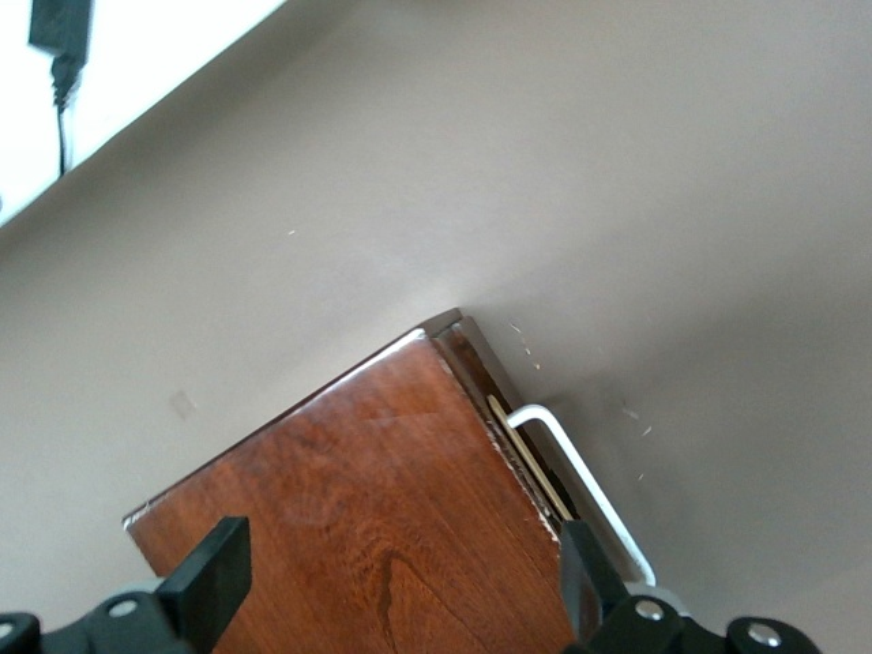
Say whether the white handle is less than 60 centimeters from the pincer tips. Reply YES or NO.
YES.

